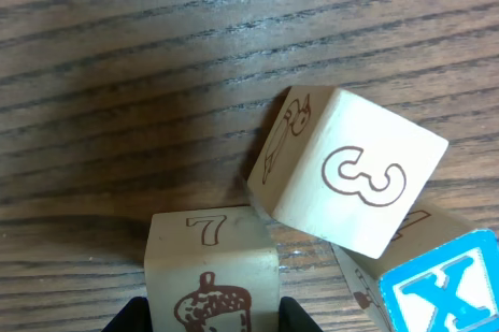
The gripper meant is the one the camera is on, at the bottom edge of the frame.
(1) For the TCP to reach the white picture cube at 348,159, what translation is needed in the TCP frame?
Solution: That's 3.1 cm right, 4.7 cm up and 0.2 cm back.
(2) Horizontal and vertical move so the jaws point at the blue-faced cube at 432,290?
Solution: I'd say 5.7 cm right and 1.4 cm up.
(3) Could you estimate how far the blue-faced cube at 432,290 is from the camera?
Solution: Maybe 8.4 cm.
